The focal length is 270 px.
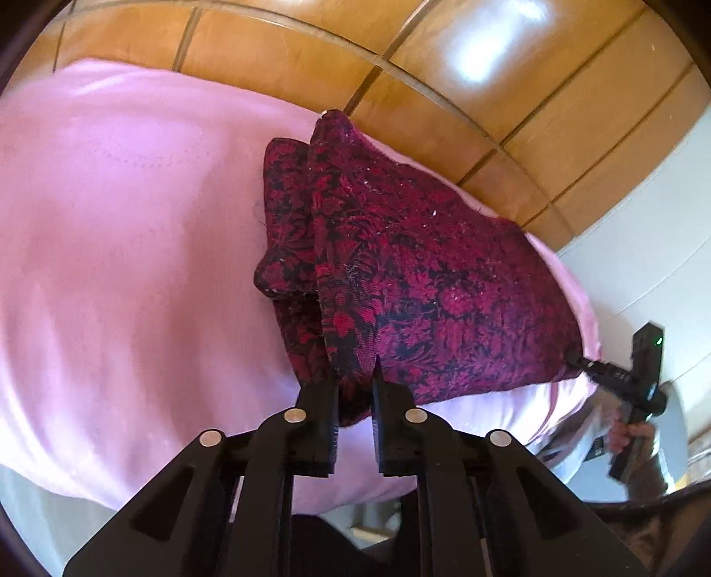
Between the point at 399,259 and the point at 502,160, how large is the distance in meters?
0.698

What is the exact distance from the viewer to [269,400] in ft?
0.479

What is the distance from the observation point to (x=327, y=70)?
1.283ft

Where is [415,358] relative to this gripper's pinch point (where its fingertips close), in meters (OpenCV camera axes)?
(0.034, 0.001, 0.016)

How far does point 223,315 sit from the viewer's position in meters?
0.158

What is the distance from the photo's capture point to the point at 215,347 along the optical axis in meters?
0.146

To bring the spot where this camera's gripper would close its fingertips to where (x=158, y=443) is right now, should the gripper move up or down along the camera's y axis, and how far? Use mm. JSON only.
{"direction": "down", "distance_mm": 42}

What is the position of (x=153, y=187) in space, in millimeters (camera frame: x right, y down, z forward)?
(-168, -90, 170)

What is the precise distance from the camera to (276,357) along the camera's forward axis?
164 mm

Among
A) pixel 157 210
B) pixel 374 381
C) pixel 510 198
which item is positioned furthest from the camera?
pixel 510 198

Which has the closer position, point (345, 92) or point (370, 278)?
point (370, 278)

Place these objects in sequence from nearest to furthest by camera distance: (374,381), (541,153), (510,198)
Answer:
(374,381) → (541,153) → (510,198)

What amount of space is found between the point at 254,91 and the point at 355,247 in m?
0.499

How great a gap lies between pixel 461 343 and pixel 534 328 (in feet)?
0.473

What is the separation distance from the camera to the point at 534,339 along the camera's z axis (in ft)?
0.778

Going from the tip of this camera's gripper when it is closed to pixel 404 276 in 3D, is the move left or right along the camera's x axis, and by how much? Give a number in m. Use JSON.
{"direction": "right", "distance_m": 0.027}

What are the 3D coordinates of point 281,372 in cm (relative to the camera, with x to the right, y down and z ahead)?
(-4.5, 4.8, 16.0)

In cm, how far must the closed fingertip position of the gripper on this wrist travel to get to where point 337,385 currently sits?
3.4

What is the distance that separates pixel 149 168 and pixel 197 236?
98 millimetres

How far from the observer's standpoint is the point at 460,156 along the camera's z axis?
0.602 metres

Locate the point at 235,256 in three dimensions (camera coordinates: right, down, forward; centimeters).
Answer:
(-8.6, -2.8, 18.5)

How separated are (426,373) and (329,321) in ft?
0.239

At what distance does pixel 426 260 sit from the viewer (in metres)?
0.167

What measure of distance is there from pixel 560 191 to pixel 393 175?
34.79 inches

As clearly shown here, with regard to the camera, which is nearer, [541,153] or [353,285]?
[353,285]

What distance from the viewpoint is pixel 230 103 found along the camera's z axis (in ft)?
0.980

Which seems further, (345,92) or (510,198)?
(510,198)
